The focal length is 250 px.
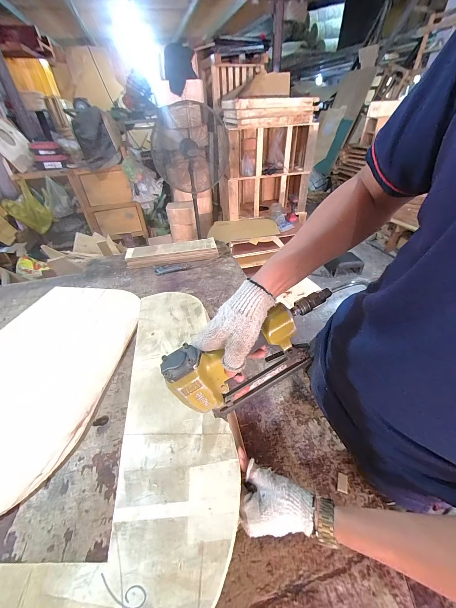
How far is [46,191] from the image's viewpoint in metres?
2.223

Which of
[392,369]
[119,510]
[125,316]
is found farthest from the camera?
[125,316]

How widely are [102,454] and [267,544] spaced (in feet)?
1.137

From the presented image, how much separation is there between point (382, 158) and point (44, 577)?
706mm

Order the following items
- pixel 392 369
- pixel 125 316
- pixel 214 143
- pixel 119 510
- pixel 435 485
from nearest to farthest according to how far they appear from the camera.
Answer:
pixel 392 369
pixel 435 485
pixel 119 510
pixel 125 316
pixel 214 143

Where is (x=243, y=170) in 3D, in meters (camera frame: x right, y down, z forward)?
(0.137, -1.148, 2.111)

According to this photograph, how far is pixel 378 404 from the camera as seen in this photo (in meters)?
0.310

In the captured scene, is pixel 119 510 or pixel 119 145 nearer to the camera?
pixel 119 510

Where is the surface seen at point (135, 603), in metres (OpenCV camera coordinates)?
(-0.114, 0.368, 0.302)

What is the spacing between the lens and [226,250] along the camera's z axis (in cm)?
112.8

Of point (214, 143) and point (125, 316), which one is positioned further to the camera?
point (214, 143)

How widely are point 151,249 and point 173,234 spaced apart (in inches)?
57.57

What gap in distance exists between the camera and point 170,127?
6.656 feet

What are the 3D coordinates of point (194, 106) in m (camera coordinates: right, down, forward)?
(-0.229, -1.356, 1.684)

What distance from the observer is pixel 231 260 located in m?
1.068

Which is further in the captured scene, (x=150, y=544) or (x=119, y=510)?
(x=119, y=510)

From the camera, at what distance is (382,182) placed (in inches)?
11.97

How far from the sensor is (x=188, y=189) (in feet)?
7.987

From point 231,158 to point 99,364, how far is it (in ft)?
6.241

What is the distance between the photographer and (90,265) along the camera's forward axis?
1.095 meters

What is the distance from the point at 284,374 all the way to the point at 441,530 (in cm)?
25.7

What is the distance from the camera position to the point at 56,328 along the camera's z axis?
79.9 cm

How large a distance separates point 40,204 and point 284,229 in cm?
214.5
